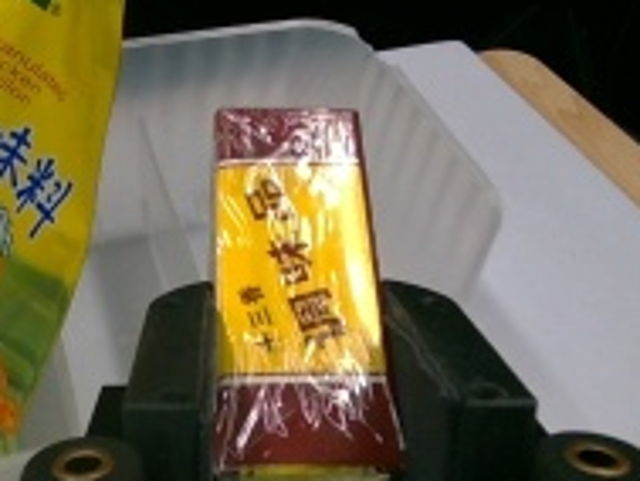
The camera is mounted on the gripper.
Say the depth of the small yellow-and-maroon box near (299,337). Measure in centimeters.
Roughly 9.4 centimeters from the viewpoint.
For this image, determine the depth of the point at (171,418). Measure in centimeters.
About 7.2 centimeters.
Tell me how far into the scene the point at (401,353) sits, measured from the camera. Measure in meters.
0.090 meters, roughly.
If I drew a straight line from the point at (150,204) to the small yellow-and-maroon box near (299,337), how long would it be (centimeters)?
22.9 centimeters
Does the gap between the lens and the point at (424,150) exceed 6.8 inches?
yes
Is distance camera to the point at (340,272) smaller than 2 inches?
no
